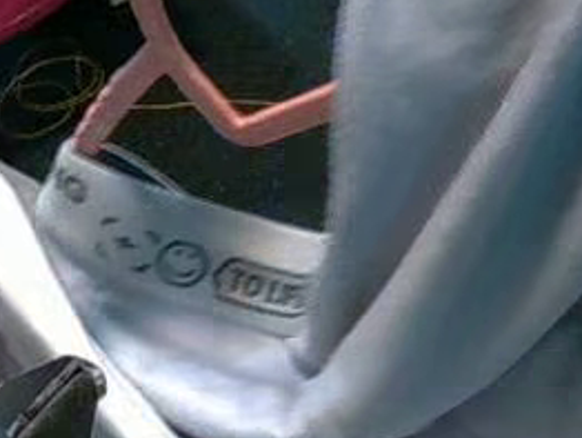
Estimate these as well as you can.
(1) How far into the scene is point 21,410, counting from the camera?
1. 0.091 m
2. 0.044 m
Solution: 1
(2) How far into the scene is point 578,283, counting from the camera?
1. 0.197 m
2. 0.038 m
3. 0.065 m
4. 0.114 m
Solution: 1
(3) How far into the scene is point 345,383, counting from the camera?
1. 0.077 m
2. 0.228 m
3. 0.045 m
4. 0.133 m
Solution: 2
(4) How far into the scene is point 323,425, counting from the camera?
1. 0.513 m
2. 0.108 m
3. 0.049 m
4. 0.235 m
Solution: 4
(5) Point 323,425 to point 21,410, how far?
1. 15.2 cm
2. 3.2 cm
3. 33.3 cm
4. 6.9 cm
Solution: 1
